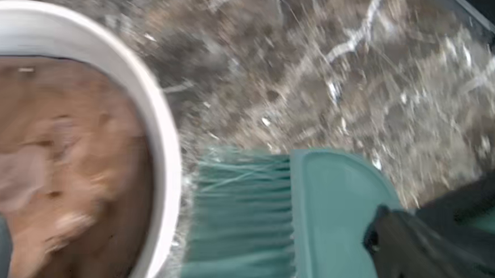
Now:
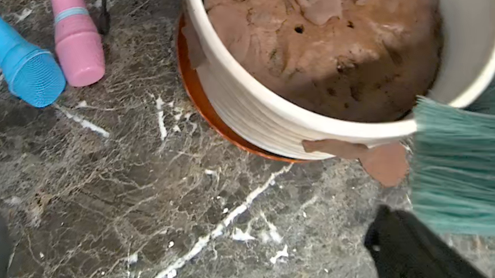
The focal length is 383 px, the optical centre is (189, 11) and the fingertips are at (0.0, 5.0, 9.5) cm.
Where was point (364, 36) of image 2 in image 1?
[73, 200]
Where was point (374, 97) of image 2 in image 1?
[93, 270]
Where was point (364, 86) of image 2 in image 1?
[81, 260]
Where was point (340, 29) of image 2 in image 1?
[45, 204]
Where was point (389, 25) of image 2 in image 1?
[100, 176]
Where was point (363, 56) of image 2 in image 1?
[75, 227]
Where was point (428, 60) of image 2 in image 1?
[142, 203]
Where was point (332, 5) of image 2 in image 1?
[32, 177]
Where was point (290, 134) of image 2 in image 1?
out of view
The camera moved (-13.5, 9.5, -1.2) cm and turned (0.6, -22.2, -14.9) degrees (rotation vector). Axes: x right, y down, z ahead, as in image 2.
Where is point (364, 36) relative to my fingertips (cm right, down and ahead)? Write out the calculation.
Match in image 1: (73, 200)
Lens distortion: small
Without the rotation = (73, 200) rotated by (-0.6, 22.2, 14.9) degrees = (181, 178)
Shift in x = 181 − 364 = -183 px
Pixels from centre = 181 − 189 = -8 px
Depth = (focal length × move right − pixels from centre × move ahead) / shift = (383 × (-13.5) − (-8) × (-1.2)) / (-183) = (-5170.5 − 9.6) / (-183) = -5180.1 / (-183) = 28.3 cm
Right of the camera ≈ 12.9 cm
Down from the camera ≈ 1.7 cm
From the fingertips = (right, down, depth) − fingertips = (12.9, 1.7, 28.3) − (0.0, 5.0, 9.5) = (12.9, -3.3, 18.8) cm
Between the fingers? no
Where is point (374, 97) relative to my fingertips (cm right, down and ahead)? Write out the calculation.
Match in image 1: (93, 270)
Lens distortion: small
Without the rotation = (93, 270) rotated by (-0.6, 22.2, 14.9) degrees = (181, 249)
Shift in x = 181 − 374 = -193 px
Pixels from centre = 181 − 189 = -8 px
Depth = (focal length × move right − pixels from centre × move ahead) / shift = (383 × (-13.5) − (-8) × (-1.2)) / (-193) = (-5170.5 − 9.6) / (-193) = -5180.1 / (-193) = 26.8 cm
Right of the camera ≈ 13.0 cm
Down from the camera ≈ 5.6 cm
From the fingertips = (right, down, depth) − fingertips = (13.0, 5.6, 26.8) − (0.0, 5.0, 9.5) = (13.0, 0.6, 17.3) cm
Between the fingers? no
